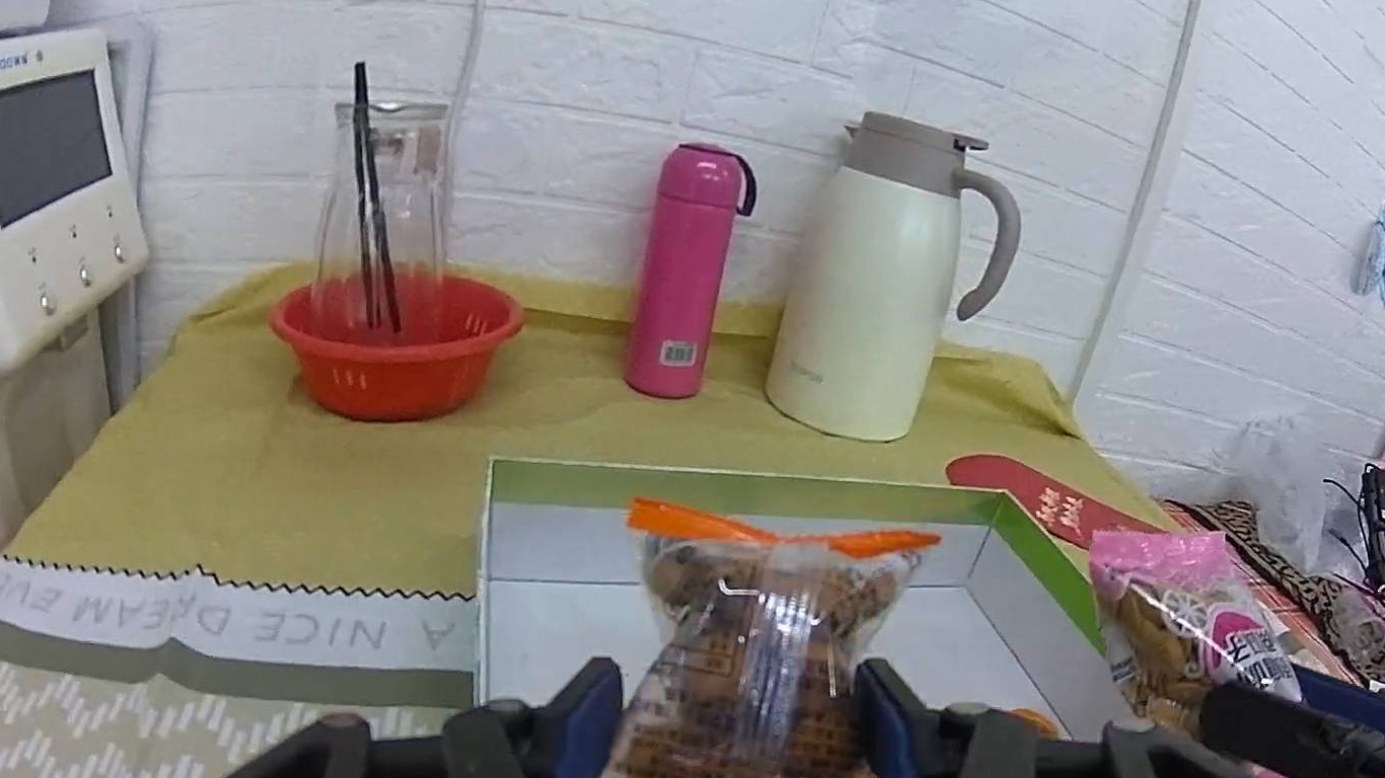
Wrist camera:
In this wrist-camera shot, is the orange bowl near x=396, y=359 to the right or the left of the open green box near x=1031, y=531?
Left
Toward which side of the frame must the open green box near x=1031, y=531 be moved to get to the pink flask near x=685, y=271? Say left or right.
Left
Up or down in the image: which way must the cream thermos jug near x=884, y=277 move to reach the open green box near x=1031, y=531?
Down
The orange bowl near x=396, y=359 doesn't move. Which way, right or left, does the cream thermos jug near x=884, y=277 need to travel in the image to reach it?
Left
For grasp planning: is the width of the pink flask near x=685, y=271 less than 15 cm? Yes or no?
Yes
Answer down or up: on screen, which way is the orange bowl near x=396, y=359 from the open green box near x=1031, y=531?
Up
